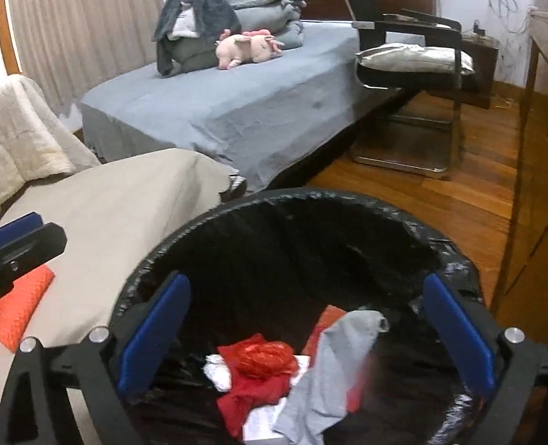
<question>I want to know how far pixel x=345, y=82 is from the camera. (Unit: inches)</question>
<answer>44.0 inches</answer>
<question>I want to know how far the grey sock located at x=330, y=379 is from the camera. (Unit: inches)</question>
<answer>10.9 inches</answer>
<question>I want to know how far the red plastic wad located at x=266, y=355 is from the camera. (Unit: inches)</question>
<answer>12.1 inches</answer>
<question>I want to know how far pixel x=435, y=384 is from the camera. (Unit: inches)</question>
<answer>7.0 inches</answer>
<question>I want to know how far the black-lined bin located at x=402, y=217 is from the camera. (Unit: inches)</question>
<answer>10.8 inches</answer>
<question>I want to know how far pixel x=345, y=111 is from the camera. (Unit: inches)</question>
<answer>46.1 inches</answer>
